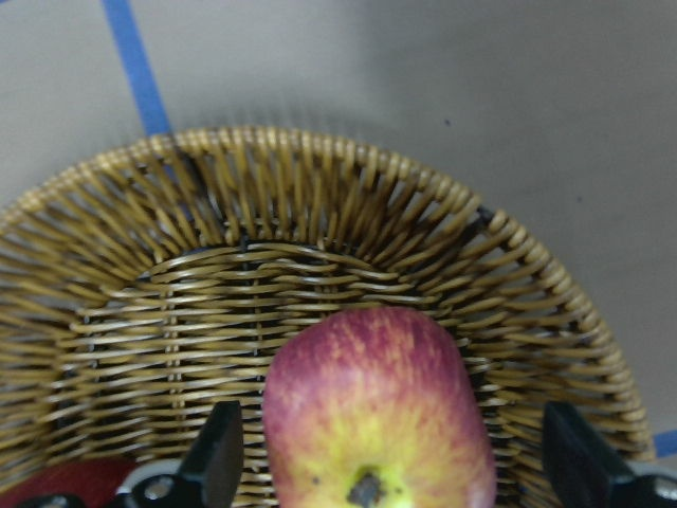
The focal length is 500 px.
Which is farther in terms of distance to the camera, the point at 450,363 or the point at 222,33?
the point at 222,33

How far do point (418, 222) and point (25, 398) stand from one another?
163 mm

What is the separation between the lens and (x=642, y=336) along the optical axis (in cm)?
19.3

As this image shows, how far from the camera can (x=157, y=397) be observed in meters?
0.195

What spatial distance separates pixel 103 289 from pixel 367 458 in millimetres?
117

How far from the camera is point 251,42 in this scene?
0.182 m

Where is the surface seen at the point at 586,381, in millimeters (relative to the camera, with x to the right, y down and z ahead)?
(80, 43, 165)

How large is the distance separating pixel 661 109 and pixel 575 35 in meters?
0.041

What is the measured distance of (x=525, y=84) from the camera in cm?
18.0

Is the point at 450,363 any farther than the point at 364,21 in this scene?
No

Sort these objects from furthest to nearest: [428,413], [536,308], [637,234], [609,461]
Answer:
[637,234] > [536,308] > [428,413] > [609,461]

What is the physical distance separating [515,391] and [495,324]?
1.17 inches

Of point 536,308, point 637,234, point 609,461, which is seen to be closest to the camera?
point 609,461

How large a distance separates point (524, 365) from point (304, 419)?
0.301 feet

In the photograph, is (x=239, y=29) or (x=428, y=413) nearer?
(x=428, y=413)

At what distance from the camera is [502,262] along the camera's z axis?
0.158 meters

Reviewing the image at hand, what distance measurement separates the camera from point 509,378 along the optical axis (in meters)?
0.188

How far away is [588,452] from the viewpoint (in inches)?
4.40

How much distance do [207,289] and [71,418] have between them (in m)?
0.078

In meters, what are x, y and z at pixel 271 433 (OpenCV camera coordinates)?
(-0.022, 0.052, 0.144)

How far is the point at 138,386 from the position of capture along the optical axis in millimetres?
195

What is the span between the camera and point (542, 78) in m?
0.179

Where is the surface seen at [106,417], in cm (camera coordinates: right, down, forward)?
(-9.7, 6.6, 19.7)
